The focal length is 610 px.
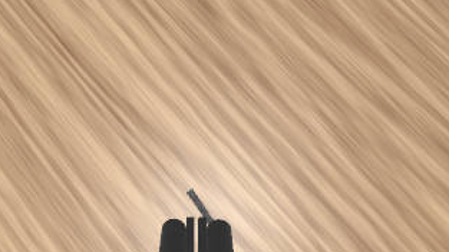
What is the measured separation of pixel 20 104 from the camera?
24.3cm

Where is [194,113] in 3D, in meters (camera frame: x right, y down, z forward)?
(-0.012, -0.005, 0.241)

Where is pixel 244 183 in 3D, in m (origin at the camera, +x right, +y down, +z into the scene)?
(0.007, 0.022, 0.235)

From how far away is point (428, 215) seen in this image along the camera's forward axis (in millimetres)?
232

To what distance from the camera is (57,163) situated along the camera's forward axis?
23.7 centimetres

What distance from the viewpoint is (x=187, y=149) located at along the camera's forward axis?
238 mm

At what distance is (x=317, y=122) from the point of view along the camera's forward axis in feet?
0.787

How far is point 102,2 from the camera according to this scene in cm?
25.2

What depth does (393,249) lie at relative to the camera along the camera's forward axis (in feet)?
0.753

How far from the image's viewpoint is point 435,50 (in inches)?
9.67
